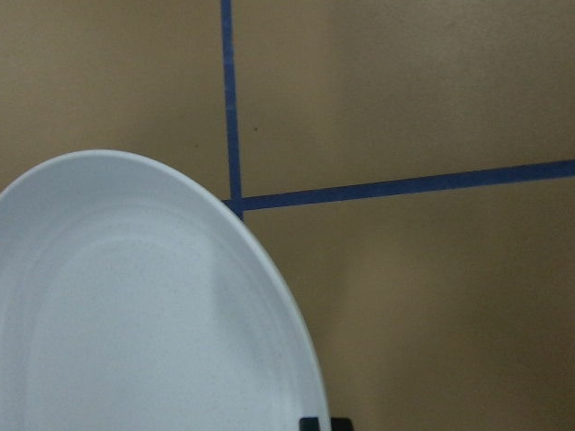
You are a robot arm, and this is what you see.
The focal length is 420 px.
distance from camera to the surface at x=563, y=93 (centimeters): 26
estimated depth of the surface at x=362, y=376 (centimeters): 29
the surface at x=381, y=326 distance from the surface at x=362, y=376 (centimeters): 4
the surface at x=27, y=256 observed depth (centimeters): 21
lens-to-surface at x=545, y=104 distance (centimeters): 26
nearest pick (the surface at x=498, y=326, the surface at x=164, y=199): surface at x=164, y=199
